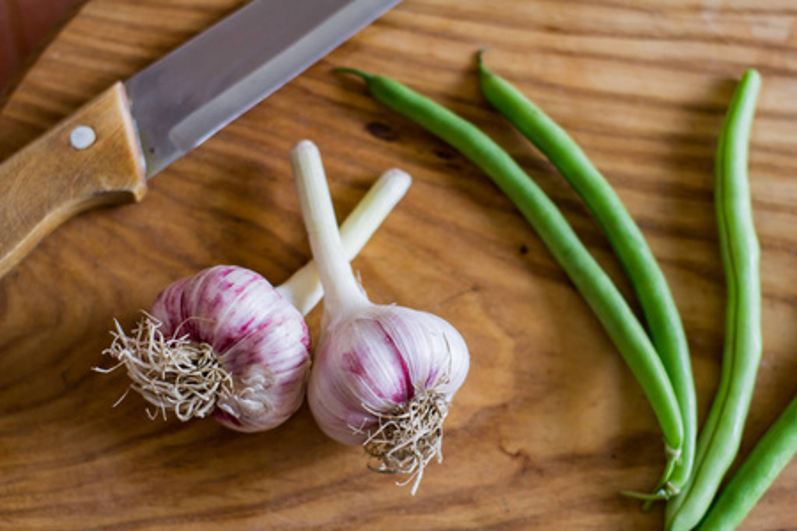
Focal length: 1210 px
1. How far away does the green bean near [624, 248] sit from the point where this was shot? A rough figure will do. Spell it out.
three hundred fifty-eight millimetres
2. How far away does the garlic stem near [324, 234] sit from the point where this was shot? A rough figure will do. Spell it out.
three hundred forty-six millimetres
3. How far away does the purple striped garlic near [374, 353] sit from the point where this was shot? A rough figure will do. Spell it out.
three hundred seventeen millimetres
